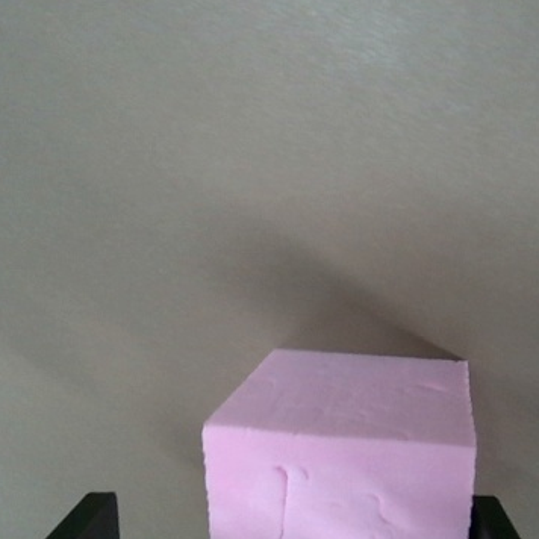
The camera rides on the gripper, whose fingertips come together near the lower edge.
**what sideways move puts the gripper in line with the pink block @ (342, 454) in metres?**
0.014 m right

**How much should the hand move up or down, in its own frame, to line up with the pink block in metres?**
0.030 m up

